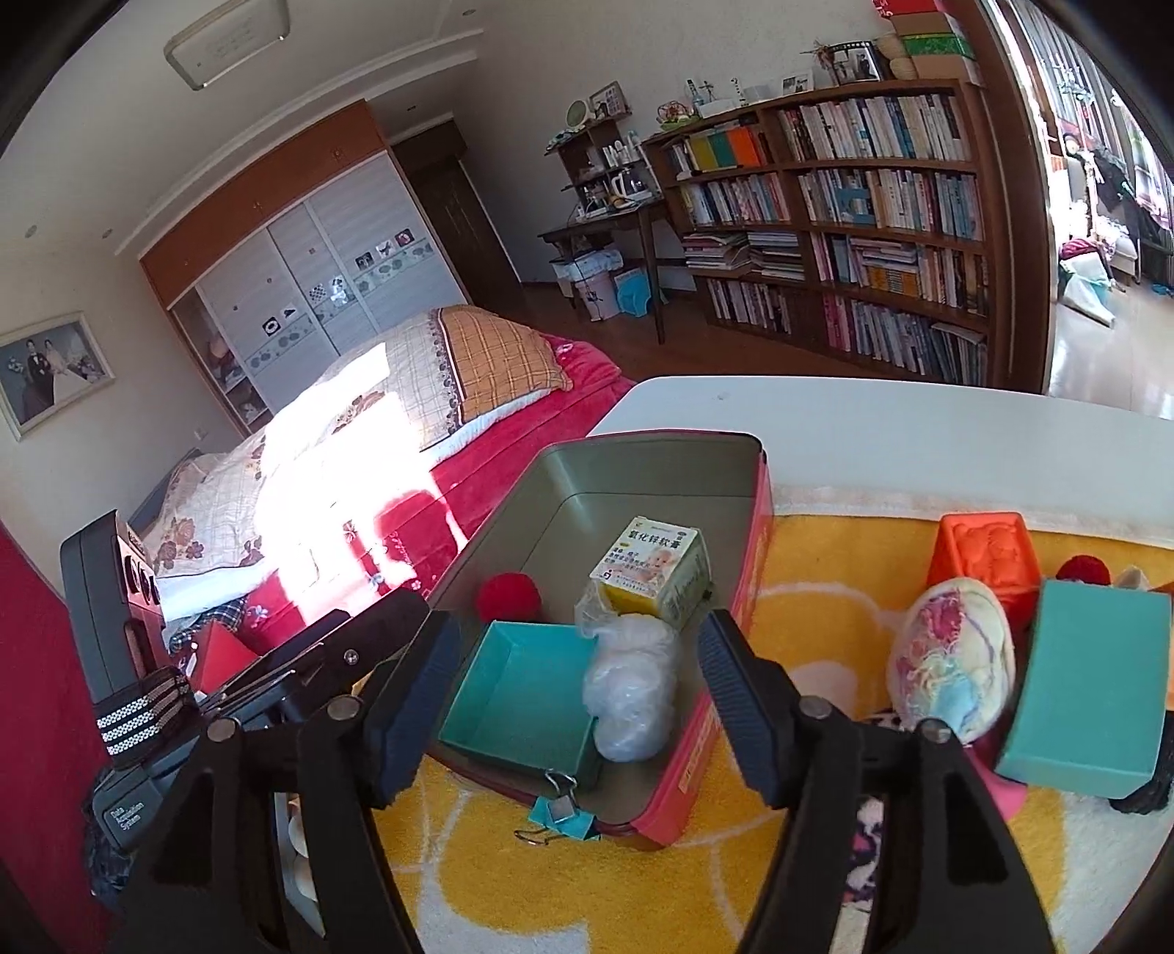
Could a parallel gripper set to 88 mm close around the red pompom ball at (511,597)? Yes
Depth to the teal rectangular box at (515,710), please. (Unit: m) 0.243 m
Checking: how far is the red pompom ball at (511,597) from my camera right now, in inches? 11.0 in
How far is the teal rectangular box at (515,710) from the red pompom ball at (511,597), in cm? 7.2 cm
